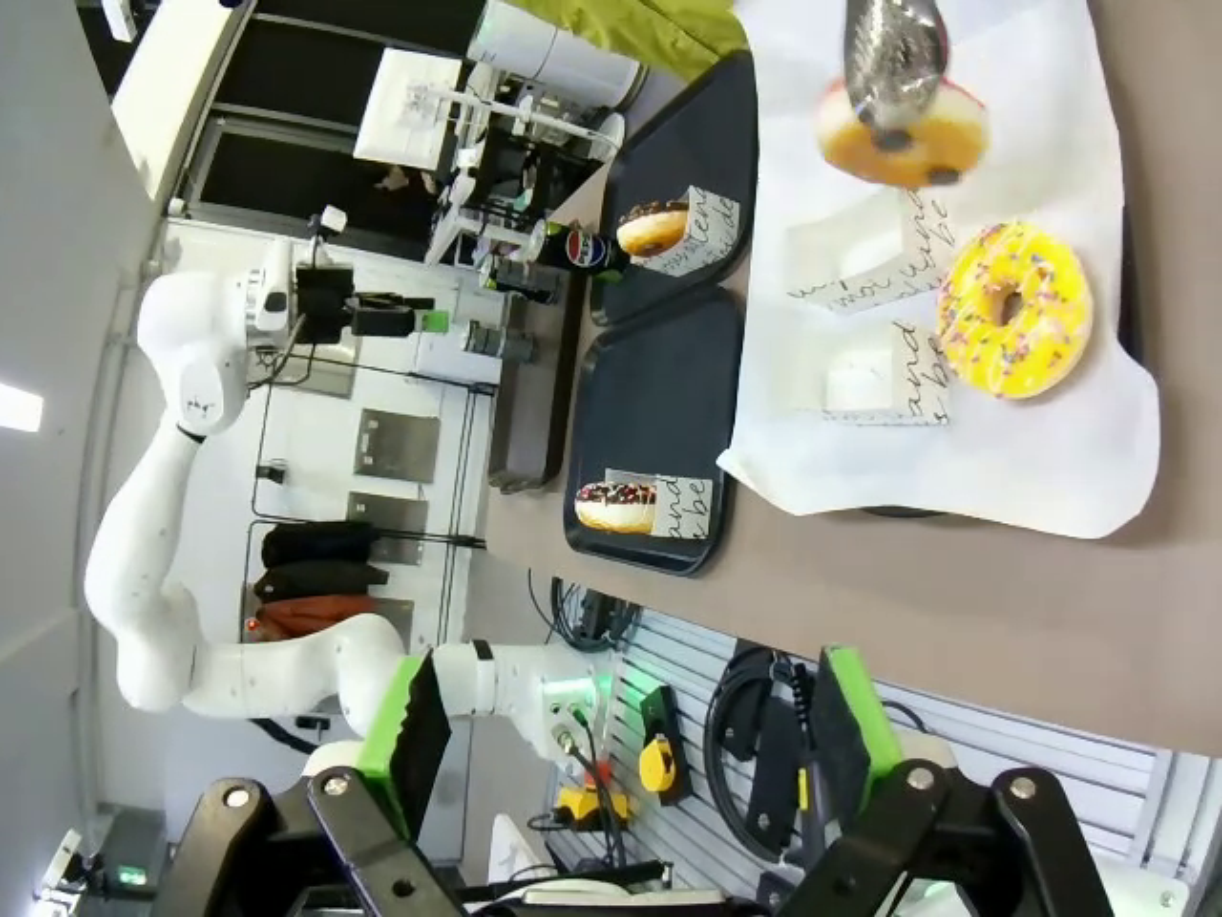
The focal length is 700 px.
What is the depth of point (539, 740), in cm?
102.0
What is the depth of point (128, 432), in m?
3.66
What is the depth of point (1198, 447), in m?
0.23
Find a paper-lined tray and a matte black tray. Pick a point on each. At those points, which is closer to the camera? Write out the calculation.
Paper-lined tray: pixel (1062, 463), depth ≈ 28.2 cm
Matte black tray: pixel (659, 373), depth ≈ 68.1 cm
Depths: 28.2 < 68.1
Answer: paper-lined tray
